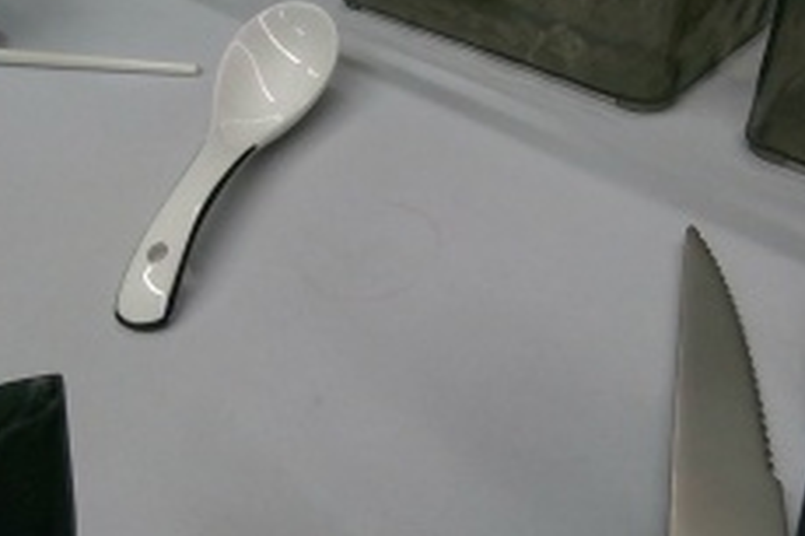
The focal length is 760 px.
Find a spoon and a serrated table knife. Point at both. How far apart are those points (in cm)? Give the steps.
Spoon: pixel (278, 64), depth ≈ 25.5 cm
Serrated table knife: pixel (729, 534), depth ≈ 14.0 cm
Difference in the image plane ≈ 16.0 cm
Depth difference = 25.5 − 14.0 = 11.5 cm
Total distance = √(difference in the image plane² + depth difference²) = √(16.0² + 11.5²) = 19.7 cm
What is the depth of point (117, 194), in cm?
24.8
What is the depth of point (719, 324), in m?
0.172
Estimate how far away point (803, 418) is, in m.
0.155
